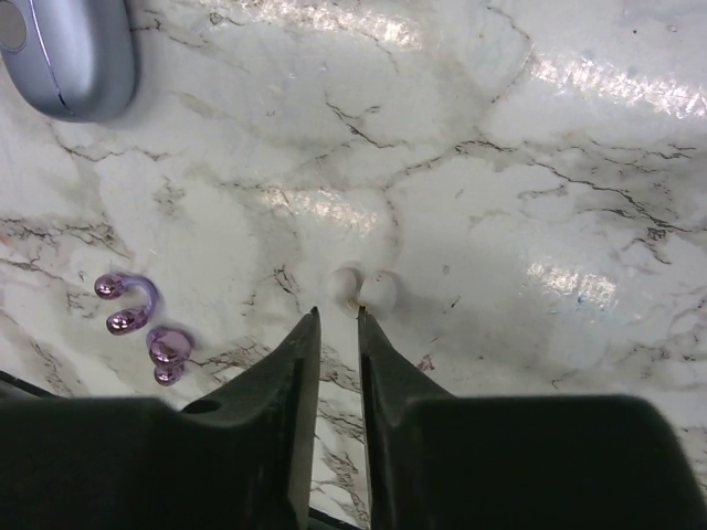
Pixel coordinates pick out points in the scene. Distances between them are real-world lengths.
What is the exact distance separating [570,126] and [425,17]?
5.9cm

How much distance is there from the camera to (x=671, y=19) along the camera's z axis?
0.406 feet

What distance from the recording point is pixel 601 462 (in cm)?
3.1

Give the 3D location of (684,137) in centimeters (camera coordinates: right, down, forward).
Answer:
(10.1, -4.0, 13.2)

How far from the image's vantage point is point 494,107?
143mm

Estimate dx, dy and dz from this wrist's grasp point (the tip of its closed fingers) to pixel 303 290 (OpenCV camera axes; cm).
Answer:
(-1.7, -1.0, 3.6)

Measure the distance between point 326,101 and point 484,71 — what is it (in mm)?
55

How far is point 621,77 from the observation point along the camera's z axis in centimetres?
13.1

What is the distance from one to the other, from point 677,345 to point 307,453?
0.137 m

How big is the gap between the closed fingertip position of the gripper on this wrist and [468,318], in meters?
0.054

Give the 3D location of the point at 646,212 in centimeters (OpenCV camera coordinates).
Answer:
(9.6, -1.8, 14.2)

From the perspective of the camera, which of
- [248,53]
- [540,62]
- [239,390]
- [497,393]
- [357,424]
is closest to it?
[239,390]

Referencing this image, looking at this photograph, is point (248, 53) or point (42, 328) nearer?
point (248, 53)

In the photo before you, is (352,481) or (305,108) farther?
(352,481)

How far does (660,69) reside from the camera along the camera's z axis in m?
0.128

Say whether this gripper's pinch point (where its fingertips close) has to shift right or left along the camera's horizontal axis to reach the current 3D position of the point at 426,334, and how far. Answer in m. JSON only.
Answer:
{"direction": "right", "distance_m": 0.035}

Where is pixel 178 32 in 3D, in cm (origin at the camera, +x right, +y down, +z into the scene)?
(-6.6, -8.8, 16.0)

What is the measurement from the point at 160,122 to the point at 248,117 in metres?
0.039

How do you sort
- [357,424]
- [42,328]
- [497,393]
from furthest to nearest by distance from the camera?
1. [42,328]
2. [357,424]
3. [497,393]

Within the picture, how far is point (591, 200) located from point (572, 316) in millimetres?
43

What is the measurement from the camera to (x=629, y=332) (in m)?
0.157

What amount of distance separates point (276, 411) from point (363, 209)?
10.6cm

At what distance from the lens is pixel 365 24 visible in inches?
5.67

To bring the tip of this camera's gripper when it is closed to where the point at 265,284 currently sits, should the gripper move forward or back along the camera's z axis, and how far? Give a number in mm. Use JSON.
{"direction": "forward", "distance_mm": 39}

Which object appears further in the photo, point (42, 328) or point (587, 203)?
point (42, 328)

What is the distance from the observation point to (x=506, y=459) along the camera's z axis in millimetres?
31

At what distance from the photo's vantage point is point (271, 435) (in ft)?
0.207
